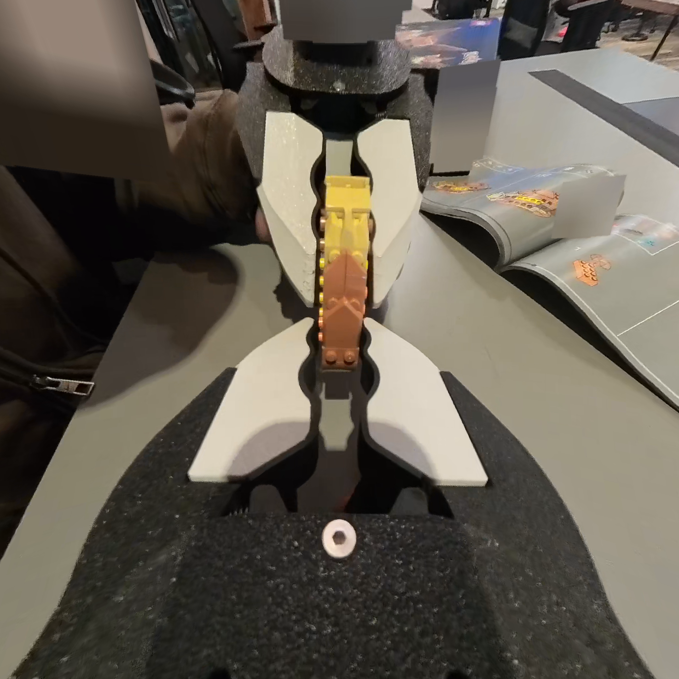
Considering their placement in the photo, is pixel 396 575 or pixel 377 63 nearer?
pixel 396 575

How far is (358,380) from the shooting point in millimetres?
197

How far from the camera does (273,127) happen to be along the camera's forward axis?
5.16 inches

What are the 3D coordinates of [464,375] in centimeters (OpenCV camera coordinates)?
(8.4, 2.4, 19.2)

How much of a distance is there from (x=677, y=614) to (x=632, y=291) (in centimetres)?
18.0

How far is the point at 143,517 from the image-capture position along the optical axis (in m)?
0.06

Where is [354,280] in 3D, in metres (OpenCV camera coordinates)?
(0.005, -0.022, 0.105)

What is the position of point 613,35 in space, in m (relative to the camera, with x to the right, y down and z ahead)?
(3.273, -3.641, 3.408)

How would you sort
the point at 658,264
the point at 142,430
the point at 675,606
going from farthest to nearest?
the point at 658,264 > the point at 142,430 > the point at 675,606

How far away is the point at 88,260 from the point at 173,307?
0.380 ft

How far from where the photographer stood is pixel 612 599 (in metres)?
0.12

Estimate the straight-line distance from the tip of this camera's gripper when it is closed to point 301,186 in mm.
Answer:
64

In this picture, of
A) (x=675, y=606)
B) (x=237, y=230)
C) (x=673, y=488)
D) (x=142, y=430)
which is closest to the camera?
(x=675, y=606)

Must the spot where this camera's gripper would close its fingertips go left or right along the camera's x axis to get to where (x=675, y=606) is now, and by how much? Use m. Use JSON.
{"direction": "right", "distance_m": 0.144}

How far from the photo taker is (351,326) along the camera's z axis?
11.2 cm

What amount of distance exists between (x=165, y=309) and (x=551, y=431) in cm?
30.1

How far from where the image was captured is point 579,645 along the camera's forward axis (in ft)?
0.13

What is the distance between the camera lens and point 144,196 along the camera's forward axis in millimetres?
259

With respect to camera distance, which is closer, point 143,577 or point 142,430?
point 143,577

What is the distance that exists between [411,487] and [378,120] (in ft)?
0.52

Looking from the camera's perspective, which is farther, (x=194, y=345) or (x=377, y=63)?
(x=194, y=345)

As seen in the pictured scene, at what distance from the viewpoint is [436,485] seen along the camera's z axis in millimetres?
63

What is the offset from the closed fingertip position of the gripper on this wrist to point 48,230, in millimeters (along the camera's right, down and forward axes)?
(-229, -78, 80)

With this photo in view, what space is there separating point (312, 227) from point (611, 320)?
20.7cm

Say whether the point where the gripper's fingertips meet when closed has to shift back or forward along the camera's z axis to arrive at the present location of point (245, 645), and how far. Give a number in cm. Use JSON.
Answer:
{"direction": "back", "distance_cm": 10.6}

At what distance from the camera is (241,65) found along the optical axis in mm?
1652

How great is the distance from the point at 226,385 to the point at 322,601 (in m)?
0.06
